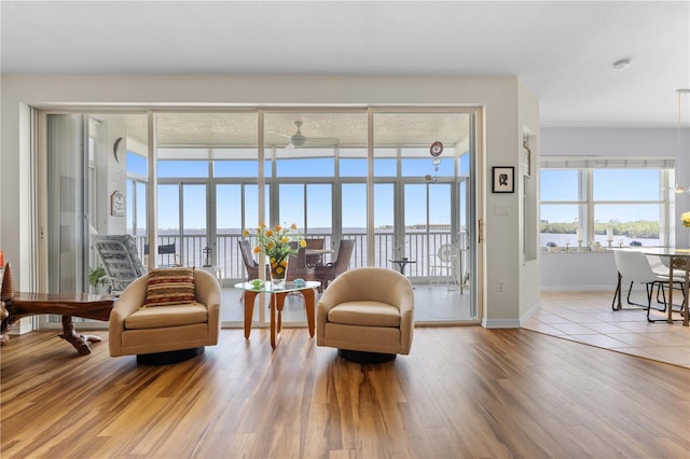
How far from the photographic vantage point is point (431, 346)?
3.53m

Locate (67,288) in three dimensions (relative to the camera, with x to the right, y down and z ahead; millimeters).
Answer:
(-3242, 686, 4266)

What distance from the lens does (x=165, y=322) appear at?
304cm

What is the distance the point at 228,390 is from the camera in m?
2.57

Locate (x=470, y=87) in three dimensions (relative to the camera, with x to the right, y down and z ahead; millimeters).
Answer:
(1433, -1618, 4168)

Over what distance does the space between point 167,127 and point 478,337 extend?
4208 mm

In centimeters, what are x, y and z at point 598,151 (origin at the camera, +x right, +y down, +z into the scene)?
(435, -134, 626)

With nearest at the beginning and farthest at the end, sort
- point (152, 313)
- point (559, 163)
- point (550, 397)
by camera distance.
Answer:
point (550, 397) → point (152, 313) → point (559, 163)

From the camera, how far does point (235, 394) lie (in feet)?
8.21

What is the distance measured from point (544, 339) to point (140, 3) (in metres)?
4.63

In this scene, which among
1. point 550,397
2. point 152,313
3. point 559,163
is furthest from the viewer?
point 559,163

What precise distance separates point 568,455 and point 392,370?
134cm

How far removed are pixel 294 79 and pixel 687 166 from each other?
22.5 feet

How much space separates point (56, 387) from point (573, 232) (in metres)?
7.23

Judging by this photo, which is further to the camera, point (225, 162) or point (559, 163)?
point (559, 163)

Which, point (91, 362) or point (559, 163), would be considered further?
point (559, 163)

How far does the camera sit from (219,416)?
7.23 feet

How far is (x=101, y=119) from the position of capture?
4.28 metres

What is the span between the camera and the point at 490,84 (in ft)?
13.7

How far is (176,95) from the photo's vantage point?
13.3 feet

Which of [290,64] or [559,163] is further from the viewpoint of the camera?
[559,163]

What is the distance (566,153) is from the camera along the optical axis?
6.24m

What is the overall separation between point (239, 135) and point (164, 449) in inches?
133
